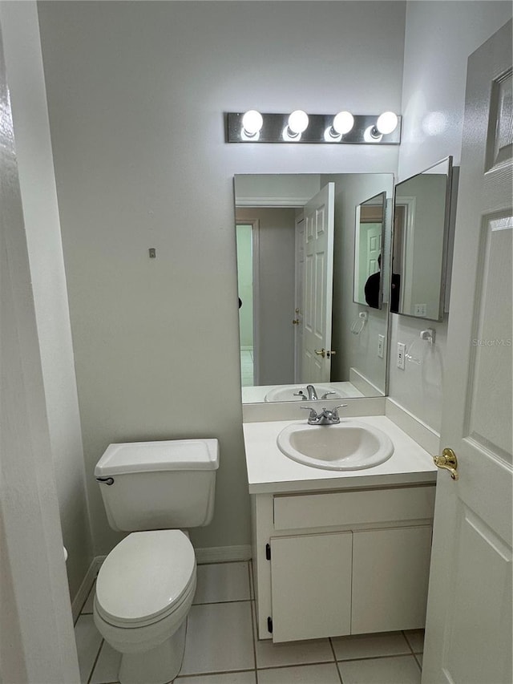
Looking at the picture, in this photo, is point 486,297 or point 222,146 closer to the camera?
point 486,297

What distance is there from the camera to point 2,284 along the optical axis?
0.44 m

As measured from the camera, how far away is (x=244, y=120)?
155cm

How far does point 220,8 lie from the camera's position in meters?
1.52

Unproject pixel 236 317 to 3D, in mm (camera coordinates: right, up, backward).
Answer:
(-92, 117, -1751)

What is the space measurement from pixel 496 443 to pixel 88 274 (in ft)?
5.35

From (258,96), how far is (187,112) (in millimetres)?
313

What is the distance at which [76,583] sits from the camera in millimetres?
1701

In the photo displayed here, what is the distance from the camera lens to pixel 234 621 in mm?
1636

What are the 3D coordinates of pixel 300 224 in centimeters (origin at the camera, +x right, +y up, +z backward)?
(20, 54, -173)

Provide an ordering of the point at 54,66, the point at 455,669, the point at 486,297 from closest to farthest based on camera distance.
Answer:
the point at 486,297 < the point at 455,669 < the point at 54,66

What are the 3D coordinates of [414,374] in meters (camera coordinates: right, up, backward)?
(0.67, -0.13, -1.57)

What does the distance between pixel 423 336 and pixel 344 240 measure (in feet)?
1.92

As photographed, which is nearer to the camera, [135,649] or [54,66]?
[135,649]

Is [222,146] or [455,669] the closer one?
[455,669]

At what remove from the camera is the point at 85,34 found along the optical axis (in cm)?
150

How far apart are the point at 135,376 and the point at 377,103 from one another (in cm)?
164

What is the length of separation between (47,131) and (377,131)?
1.39 metres

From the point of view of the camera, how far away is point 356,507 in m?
1.34

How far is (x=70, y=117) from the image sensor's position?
1544 mm

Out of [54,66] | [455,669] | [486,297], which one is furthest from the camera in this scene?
[54,66]

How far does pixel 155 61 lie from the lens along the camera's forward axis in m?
1.53

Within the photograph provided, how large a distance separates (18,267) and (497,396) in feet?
3.25
